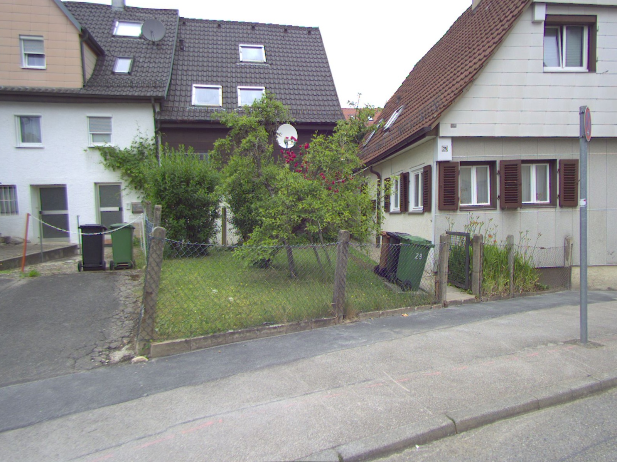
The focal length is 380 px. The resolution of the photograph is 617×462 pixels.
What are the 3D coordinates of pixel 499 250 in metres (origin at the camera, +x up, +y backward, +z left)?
(-0.38, -7.67, -3.87)

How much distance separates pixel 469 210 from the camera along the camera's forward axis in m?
8.69

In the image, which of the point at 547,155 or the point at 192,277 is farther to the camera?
the point at 547,155

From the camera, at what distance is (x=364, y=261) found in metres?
8.90

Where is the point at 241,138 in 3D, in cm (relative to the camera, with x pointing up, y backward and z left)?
(155, -659, 116)

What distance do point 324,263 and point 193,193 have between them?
3.47 m

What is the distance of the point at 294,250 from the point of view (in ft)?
34.5

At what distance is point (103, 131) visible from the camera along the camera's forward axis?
14.0 m

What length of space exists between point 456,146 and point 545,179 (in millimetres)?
2374

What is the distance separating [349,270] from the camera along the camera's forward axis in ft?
25.7

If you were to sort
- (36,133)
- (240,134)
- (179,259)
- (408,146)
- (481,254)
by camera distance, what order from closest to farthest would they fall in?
(240,134)
(481,254)
(179,259)
(408,146)
(36,133)

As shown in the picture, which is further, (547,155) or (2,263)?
(547,155)

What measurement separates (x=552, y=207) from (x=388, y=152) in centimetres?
438

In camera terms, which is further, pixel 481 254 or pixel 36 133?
pixel 36 133

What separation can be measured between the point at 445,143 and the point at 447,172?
24.3 inches

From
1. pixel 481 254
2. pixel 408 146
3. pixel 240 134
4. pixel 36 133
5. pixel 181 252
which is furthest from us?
pixel 36 133

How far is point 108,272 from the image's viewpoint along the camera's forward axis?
6.75 metres

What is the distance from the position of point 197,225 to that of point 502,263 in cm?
700

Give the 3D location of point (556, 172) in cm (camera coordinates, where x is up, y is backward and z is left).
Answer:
(130, -879, -573)

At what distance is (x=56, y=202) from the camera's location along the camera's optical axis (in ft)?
46.0

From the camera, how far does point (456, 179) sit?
8824 mm

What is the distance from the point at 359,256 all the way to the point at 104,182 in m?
10.1

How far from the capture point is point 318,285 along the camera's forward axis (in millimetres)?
6236
